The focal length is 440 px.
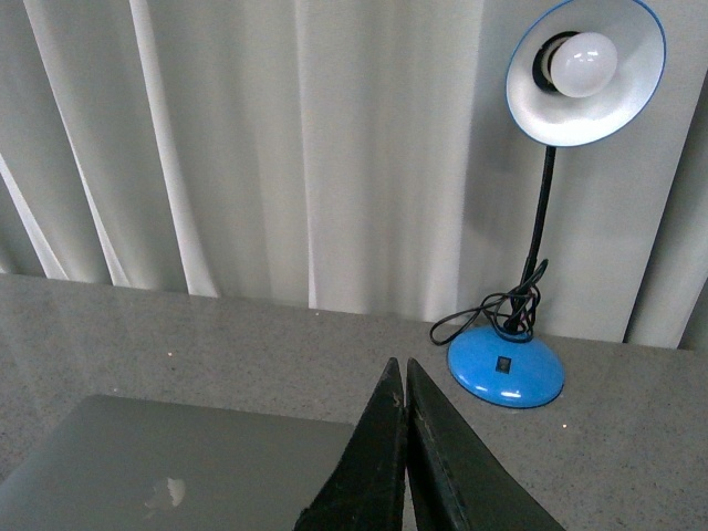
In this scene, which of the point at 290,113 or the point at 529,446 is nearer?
the point at 529,446

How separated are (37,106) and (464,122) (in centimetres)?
56.0

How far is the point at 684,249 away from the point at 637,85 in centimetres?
26.9

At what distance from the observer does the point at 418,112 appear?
0.513m

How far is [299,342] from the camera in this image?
595 mm

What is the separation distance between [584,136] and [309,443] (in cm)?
37.8

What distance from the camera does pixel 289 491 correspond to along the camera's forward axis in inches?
15.42

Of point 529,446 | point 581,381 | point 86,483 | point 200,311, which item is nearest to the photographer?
point 86,483

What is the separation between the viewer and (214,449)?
17.02 inches

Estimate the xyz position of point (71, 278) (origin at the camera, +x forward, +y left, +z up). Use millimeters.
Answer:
(725, 471, -12)

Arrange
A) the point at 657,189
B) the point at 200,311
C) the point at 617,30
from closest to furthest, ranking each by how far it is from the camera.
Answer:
the point at 617,30 → the point at 657,189 → the point at 200,311

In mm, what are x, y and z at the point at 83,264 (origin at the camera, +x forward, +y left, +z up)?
(716, 445, 10)

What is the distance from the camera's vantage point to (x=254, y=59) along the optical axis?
51.9cm

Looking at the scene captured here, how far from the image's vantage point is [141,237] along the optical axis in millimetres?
665

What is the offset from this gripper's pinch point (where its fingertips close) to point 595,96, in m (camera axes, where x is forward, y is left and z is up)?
(0.268, -0.195, 0.169)

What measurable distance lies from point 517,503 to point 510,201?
53.0 cm

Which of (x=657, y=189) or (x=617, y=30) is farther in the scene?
(x=657, y=189)

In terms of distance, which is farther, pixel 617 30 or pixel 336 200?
pixel 336 200

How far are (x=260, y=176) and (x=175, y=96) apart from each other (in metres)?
0.140

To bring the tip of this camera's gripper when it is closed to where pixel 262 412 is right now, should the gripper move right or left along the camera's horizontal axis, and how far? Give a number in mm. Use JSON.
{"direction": "left", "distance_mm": 110}

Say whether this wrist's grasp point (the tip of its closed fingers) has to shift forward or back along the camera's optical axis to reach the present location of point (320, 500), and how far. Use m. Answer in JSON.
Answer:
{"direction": "back", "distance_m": 0.040}

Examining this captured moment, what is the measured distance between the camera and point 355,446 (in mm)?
71

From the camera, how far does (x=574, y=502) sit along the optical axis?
15.58 inches

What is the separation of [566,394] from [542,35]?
38.4 centimetres

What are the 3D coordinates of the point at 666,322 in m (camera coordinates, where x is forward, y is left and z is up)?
(0.569, -0.407, -0.067)

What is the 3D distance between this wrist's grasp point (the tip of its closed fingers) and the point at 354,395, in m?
0.426

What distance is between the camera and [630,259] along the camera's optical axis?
0.532 m
